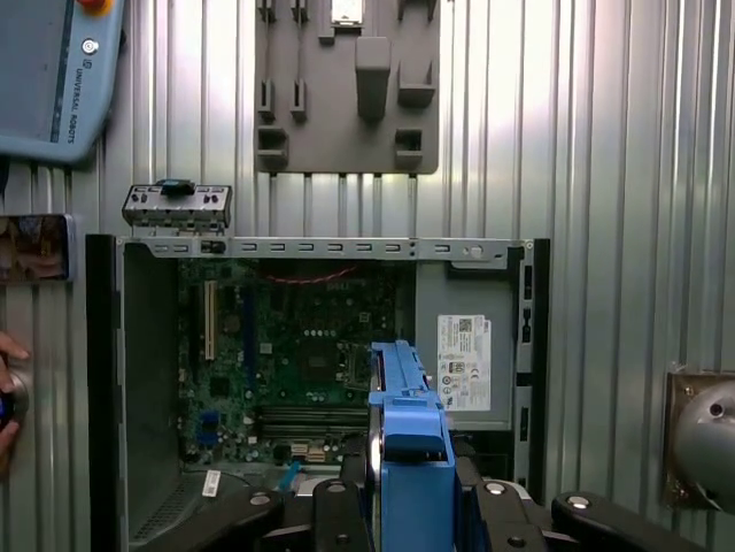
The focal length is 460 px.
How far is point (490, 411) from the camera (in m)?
0.367
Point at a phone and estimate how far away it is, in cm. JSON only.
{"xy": [36, 247], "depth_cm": 51.4}
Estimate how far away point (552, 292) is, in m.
0.521
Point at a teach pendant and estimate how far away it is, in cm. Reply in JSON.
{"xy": [52, 68], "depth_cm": 48.7}
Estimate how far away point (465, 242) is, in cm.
34.8
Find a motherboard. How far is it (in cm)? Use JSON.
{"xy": [299, 345], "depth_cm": 51.0}
